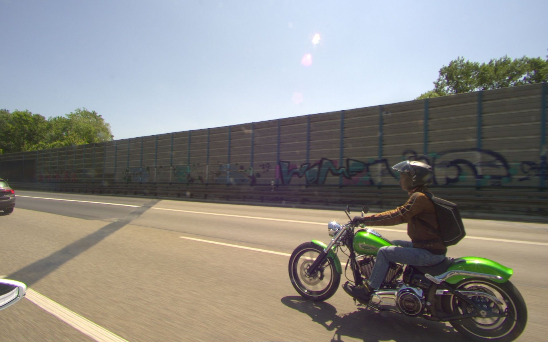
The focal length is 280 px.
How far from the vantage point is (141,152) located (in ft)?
81.4

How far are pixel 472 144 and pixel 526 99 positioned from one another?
2.38 m

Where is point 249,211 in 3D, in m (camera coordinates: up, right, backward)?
(-1.50, -1.11, -12.26)

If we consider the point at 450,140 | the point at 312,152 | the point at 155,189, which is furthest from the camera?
the point at 155,189

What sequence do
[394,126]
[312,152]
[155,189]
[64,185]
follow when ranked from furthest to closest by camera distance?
1. [64,185]
2. [155,189]
3. [312,152]
4. [394,126]

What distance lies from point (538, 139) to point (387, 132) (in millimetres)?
5603

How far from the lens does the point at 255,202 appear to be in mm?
16119

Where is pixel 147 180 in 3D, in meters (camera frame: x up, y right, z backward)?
(-0.37, -10.98, -24.24)

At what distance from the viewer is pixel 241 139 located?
1890 cm

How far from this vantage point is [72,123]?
49.6m

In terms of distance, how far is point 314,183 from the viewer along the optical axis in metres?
15.9

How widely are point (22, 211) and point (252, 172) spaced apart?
37.0ft

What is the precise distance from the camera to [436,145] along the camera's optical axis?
12.8 metres

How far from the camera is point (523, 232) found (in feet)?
25.4

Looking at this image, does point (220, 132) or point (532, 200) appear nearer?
point (532, 200)

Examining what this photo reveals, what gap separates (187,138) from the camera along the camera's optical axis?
2172cm

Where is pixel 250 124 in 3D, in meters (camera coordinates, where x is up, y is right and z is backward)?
(3.31, -1.58, -18.53)

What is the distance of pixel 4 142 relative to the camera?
5140 cm

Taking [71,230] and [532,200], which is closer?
[71,230]

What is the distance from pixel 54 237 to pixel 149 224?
8.17ft

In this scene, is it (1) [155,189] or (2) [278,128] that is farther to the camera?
(1) [155,189]

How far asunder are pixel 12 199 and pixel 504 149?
19.5 metres

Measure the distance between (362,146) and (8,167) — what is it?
50762 millimetres
